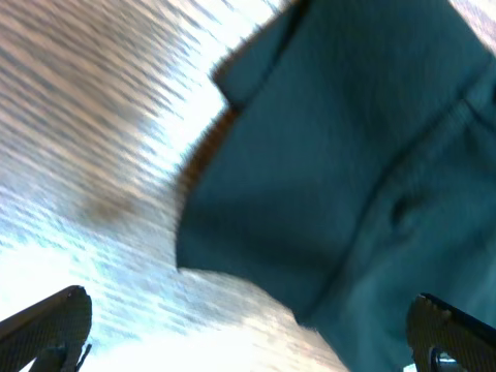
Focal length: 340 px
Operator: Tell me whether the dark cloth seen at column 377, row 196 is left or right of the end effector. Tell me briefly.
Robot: Right, as far as I can tell.
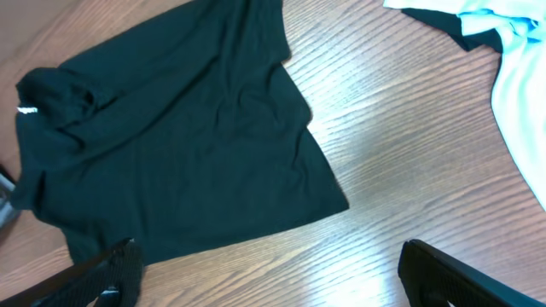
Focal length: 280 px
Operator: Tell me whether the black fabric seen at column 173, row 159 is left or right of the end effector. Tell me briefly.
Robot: Left, as far as I can tell.
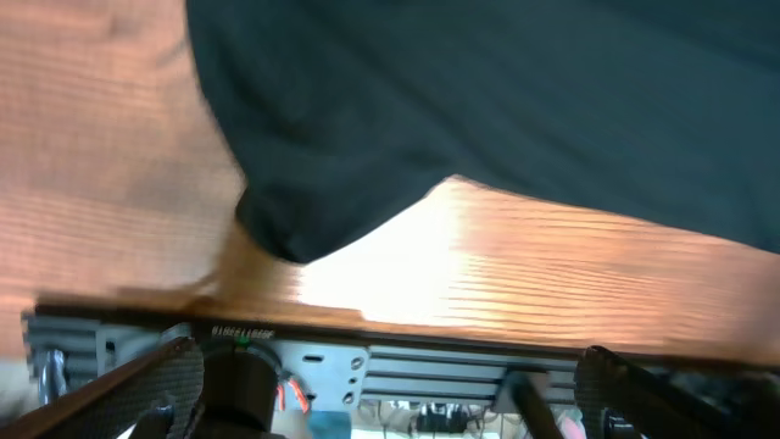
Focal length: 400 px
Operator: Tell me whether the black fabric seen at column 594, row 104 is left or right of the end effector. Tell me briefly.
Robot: Right, as far as I can tell.
